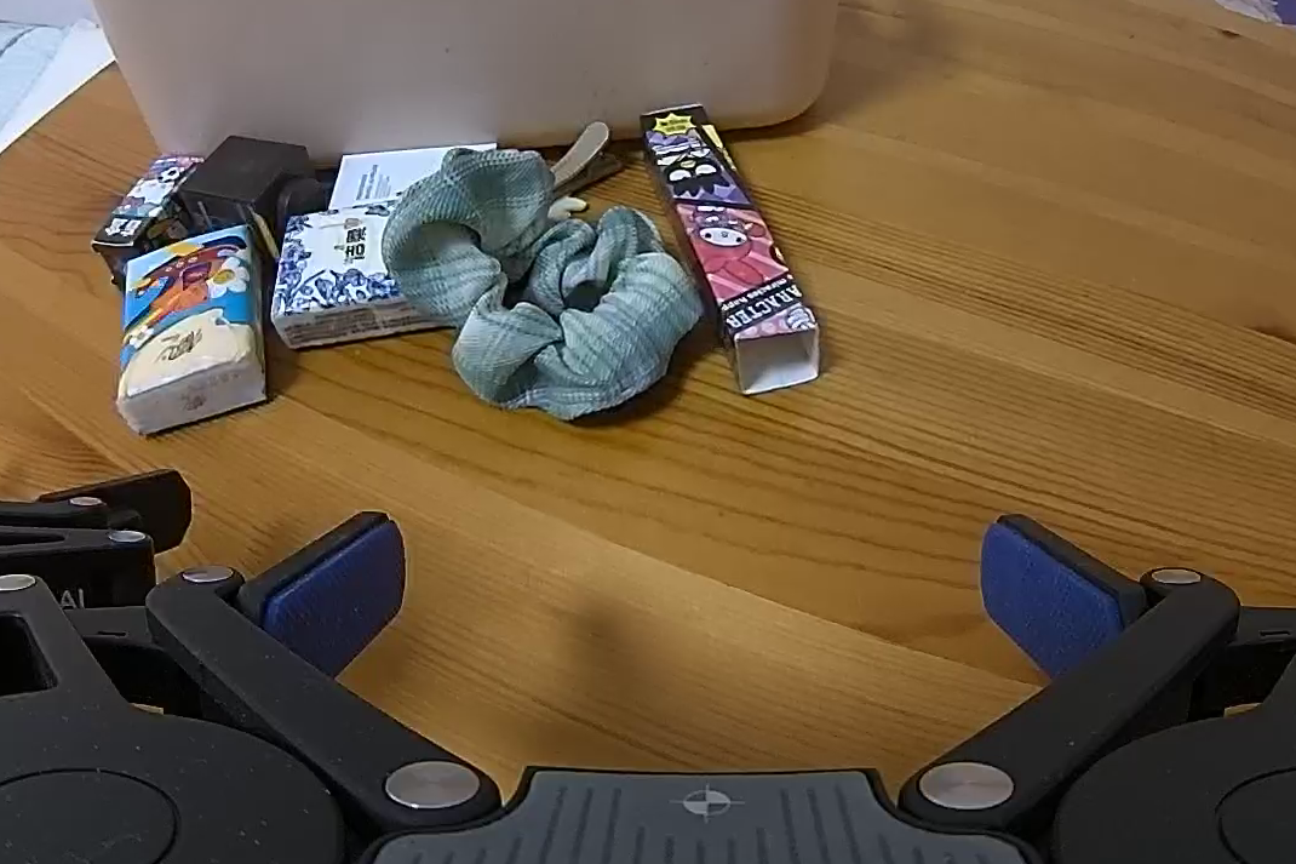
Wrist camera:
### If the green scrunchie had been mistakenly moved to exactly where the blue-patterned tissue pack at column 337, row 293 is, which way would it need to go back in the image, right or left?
right

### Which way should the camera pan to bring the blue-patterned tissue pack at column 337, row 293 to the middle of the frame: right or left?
left

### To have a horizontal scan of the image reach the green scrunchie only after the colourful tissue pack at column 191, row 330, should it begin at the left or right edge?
left

